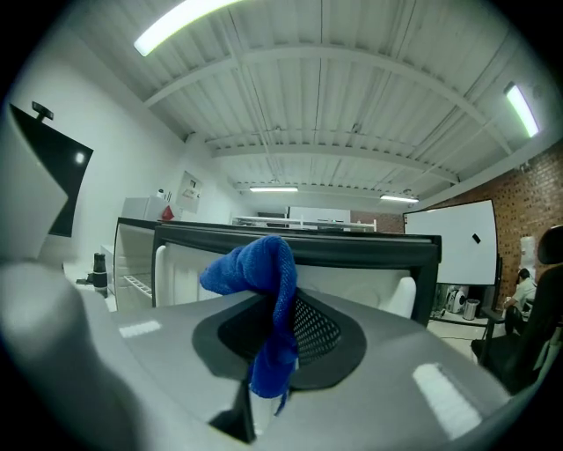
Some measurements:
the cloth depth value: 0.1 m.
Euclidean distance point x=205, y=213 to point x=394, y=277: 2.9 m.
